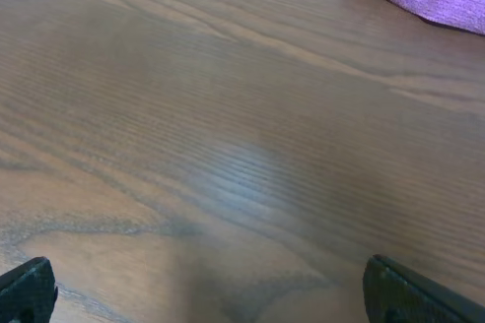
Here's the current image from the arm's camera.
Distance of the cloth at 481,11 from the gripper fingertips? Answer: Approx. 38.5 cm
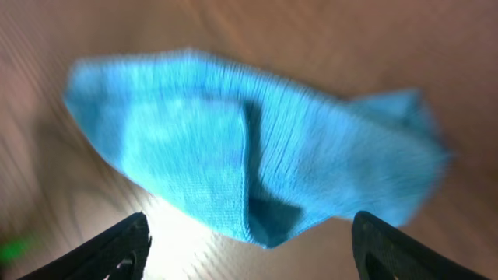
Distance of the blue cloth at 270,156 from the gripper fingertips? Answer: Approx. 9.7 cm
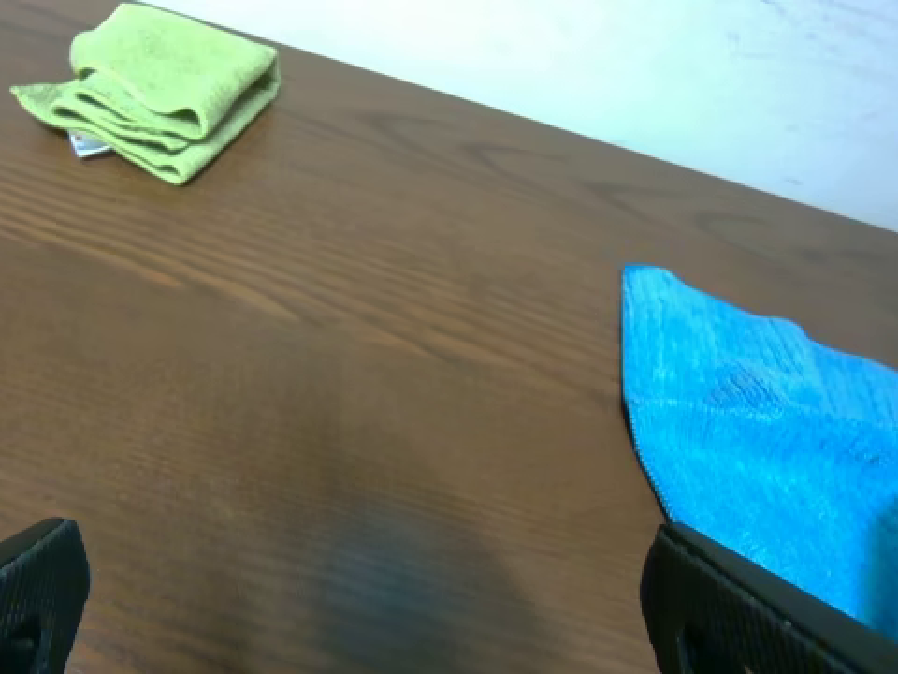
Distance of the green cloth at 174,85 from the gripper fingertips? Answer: Approx. 37.3 cm
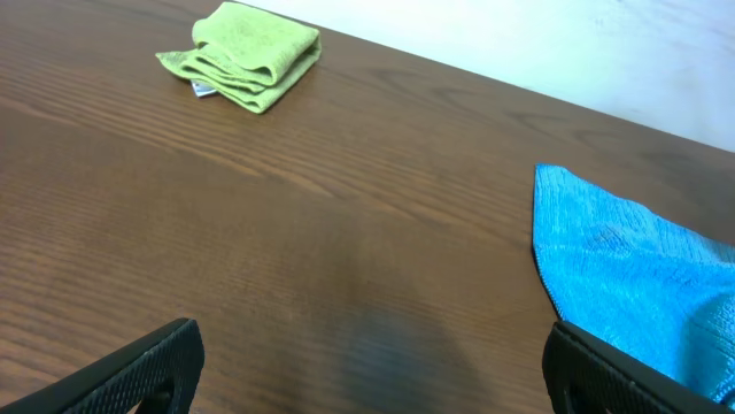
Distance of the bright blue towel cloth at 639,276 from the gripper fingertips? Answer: Approx. 34.6 cm
